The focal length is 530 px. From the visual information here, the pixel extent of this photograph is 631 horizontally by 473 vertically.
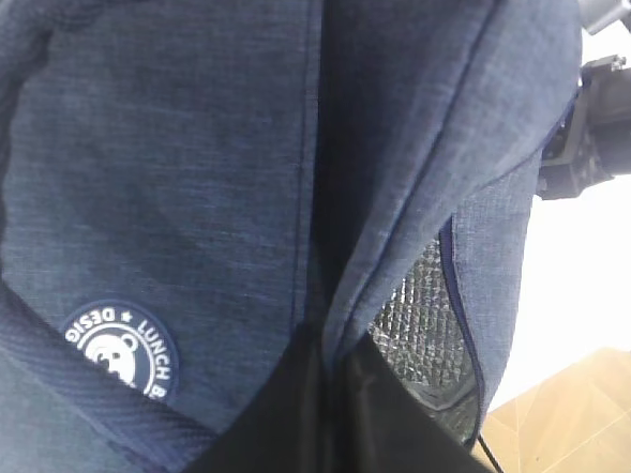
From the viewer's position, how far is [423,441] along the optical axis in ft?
0.243

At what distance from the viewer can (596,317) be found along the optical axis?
0.526 metres

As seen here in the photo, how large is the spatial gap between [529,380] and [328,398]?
452 millimetres

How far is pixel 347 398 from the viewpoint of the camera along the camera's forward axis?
3.49 inches

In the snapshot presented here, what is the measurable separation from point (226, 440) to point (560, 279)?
478 millimetres

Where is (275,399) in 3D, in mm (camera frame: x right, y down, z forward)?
(-6, 26, 86)

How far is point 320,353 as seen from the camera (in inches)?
4.01

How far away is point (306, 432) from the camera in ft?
0.257

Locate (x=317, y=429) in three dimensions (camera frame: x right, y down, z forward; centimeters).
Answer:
(0.0, 3.1, 8.5)

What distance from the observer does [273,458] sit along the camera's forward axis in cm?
7.0

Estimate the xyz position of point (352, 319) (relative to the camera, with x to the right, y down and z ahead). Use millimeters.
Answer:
(7, 16, 104)

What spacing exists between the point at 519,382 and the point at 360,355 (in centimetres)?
43.8

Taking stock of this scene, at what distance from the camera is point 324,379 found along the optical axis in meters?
0.097

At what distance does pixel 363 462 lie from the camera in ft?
0.227

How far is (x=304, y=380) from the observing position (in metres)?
0.091
